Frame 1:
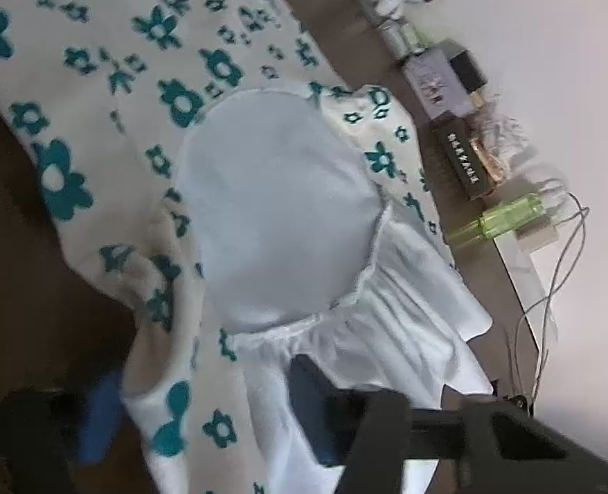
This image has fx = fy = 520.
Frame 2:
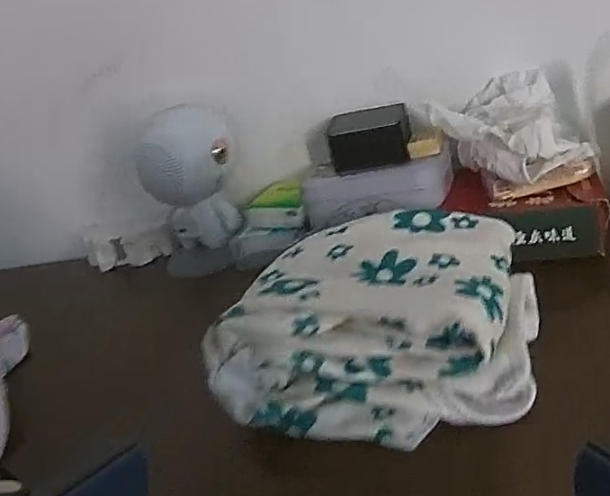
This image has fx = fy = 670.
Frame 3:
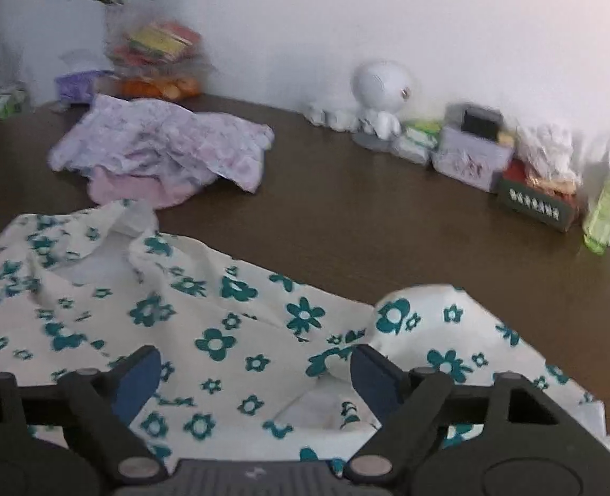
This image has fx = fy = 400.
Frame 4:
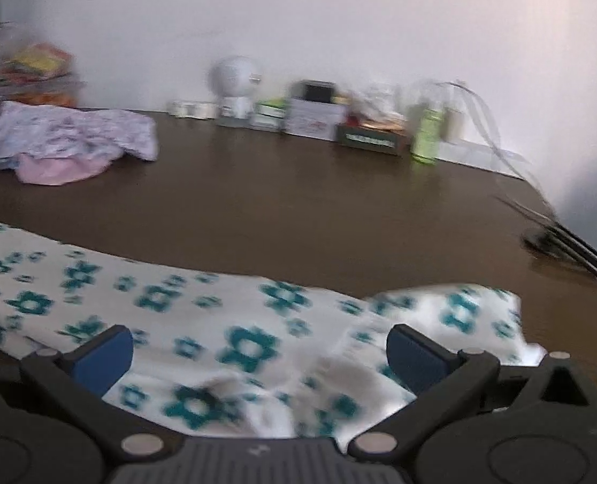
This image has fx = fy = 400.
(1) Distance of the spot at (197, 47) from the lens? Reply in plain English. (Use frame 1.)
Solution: 27.3 centimeters.
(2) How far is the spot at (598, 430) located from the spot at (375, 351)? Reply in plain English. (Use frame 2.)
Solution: I'd say 10.5 centimeters.
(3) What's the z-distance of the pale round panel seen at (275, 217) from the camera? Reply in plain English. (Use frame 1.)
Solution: About 26.5 centimeters.
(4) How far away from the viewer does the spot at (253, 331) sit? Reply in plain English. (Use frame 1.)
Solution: I'd estimate 21.1 centimeters.
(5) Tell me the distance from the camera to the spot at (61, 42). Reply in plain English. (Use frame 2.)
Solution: Estimated at 58.6 centimeters.
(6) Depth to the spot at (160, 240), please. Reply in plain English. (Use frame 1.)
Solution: It's about 17.1 centimeters away.
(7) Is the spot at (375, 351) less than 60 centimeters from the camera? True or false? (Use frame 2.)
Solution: true
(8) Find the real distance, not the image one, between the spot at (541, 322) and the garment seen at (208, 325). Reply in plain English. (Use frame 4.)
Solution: Somewhere around 26.6 centimeters.
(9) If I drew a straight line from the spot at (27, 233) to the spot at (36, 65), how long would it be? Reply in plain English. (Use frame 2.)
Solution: Roughly 19.5 centimeters in a straight line.
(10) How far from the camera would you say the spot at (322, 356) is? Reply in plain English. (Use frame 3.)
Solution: Looks like 24.6 centimeters.
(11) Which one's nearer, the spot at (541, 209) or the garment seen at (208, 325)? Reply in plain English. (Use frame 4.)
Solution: Should be the garment seen at (208, 325).
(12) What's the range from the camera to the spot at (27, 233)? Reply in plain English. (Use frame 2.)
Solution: Somewhere near 70.7 centimeters.
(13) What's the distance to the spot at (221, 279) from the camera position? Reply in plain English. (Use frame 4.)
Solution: 25.7 centimeters.
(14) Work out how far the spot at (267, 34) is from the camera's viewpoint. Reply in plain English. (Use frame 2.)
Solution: 51.6 centimeters from the camera.
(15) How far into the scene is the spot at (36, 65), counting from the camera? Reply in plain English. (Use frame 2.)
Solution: Looks like 60.7 centimeters.
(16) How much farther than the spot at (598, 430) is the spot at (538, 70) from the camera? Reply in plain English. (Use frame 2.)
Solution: Just about 19.0 centimeters.
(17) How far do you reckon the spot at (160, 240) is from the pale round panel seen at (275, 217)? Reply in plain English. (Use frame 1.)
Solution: 10.1 centimeters or so.
